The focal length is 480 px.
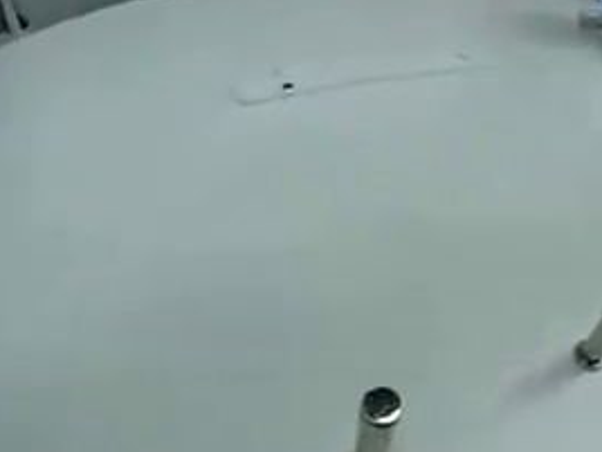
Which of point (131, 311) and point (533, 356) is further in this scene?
point (131, 311)

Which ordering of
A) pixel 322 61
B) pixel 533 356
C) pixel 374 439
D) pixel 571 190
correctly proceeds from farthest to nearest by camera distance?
pixel 322 61
pixel 571 190
pixel 533 356
pixel 374 439

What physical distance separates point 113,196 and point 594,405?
30.9 centimetres

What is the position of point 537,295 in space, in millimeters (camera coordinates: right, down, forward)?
(124, 33, 226)

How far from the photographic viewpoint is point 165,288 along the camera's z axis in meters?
0.239

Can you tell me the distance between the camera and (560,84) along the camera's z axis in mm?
469

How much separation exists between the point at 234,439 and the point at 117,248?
0.466 ft

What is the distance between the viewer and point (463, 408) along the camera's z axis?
179mm

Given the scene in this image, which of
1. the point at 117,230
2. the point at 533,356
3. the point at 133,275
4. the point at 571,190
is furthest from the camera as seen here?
the point at 571,190

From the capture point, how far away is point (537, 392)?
0.182 meters

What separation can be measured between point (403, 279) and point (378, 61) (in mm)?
313

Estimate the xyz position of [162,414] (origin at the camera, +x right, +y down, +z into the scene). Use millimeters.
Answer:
(-61, 76, 183)

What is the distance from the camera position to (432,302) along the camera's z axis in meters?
0.224

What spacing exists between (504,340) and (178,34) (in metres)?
0.559

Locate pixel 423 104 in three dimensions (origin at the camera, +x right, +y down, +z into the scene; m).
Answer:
(0.102, -0.109, 0.397)

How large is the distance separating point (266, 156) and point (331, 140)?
50 millimetres

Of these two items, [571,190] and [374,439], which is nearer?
[374,439]

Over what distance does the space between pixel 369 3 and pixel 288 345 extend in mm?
641

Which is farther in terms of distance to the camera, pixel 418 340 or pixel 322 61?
pixel 322 61

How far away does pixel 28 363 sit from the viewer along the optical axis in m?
0.207

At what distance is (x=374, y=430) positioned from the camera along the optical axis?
0.120m

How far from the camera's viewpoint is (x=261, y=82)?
434 mm

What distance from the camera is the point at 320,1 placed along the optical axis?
70.2 centimetres
